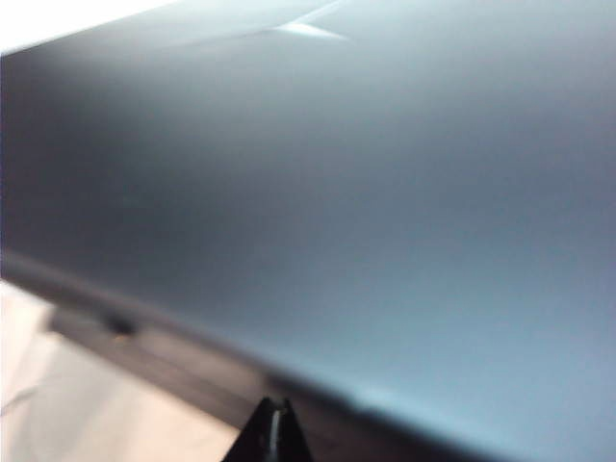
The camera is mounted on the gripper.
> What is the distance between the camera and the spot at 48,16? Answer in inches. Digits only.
19.1
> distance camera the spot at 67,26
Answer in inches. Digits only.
17.7
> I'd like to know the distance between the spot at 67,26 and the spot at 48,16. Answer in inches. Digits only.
2.4
